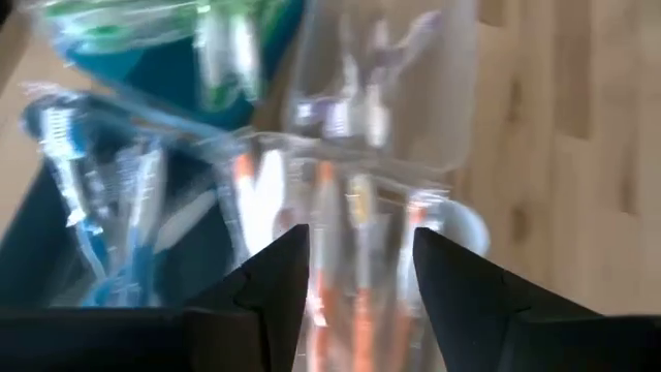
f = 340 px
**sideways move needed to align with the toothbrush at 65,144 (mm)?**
left by 163 millimeters

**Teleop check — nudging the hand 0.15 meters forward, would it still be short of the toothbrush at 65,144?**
no

